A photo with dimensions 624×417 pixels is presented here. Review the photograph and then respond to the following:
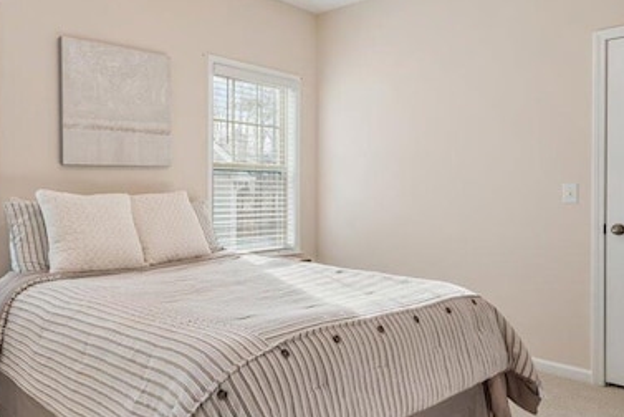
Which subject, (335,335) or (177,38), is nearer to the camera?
(335,335)

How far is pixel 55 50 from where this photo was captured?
2.97 meters

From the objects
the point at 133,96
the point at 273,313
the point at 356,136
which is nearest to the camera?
the point at 273,313

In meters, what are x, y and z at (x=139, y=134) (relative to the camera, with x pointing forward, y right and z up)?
(3.38, -1.15, 0.49)

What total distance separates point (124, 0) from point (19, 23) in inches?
28.8

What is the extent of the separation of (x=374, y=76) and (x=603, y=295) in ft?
7.37

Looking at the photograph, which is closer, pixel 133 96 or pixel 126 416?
pixel 126 416

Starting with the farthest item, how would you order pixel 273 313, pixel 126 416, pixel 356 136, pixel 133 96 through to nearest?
pixel 356 136 > pixel 133 96 > pixel 273 313 > pixel 126 416

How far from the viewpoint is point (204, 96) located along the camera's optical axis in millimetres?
3816

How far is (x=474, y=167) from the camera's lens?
12.5 ft

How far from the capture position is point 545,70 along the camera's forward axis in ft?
11.4

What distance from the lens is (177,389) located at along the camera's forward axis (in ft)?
4.52

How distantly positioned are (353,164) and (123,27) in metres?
2.14

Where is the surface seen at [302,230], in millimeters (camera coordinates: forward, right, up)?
(4666, -100, -195)

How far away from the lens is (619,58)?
3.21m

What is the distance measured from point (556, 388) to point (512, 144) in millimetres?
1538

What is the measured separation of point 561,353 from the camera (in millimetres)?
3487

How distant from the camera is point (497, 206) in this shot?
3.71m

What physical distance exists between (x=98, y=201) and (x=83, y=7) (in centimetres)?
126

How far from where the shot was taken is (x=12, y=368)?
2.12 metres

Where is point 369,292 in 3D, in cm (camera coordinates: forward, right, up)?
(220, 23, -34)

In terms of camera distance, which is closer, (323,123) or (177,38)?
(177,38)

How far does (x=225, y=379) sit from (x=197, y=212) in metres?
2.20
